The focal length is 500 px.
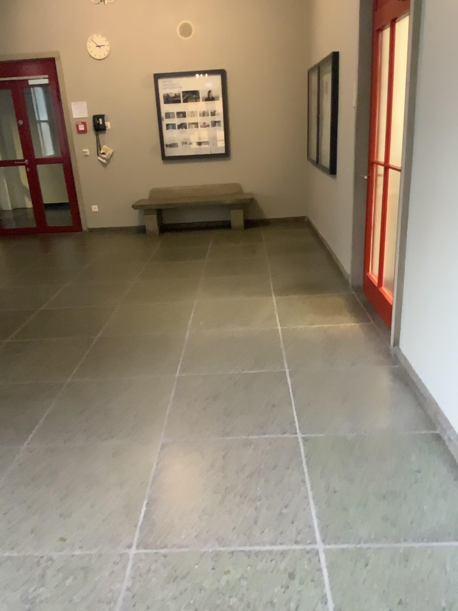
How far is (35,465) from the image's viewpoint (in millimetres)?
2379

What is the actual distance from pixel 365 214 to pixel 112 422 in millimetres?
2373

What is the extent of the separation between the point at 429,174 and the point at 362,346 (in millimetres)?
1267

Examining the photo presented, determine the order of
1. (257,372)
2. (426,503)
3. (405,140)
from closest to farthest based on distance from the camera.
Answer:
(426,503) < (405,140) < (257,372)

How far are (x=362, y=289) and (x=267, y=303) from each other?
0.79 meters

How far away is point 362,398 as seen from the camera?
275 centimetres

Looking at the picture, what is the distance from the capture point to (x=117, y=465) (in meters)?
2.34

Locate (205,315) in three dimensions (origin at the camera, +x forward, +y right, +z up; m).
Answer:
(4.07, -0.18, -0.13)

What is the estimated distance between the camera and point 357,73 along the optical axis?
13.0 feet

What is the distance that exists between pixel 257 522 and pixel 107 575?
579 millimetres

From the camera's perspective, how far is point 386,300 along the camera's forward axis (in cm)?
342

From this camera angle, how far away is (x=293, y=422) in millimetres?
2582

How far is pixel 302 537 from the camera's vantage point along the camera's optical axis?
187cm

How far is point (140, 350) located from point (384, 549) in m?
2.14

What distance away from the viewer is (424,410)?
2.54 m

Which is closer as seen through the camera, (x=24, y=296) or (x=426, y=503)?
(x=426, y=503)

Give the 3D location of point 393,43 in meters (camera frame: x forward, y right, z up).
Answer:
(3.17, 1.04, 1.61)

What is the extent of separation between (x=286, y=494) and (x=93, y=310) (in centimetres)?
272

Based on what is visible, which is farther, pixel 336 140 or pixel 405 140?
pixel 336 140

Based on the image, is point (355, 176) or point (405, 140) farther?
point (355, 176)

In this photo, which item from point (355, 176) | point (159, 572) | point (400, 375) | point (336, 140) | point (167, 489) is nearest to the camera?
point (159, 572)

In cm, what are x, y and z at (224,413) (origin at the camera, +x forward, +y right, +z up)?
(272, -2, -62)

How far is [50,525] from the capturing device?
202cm
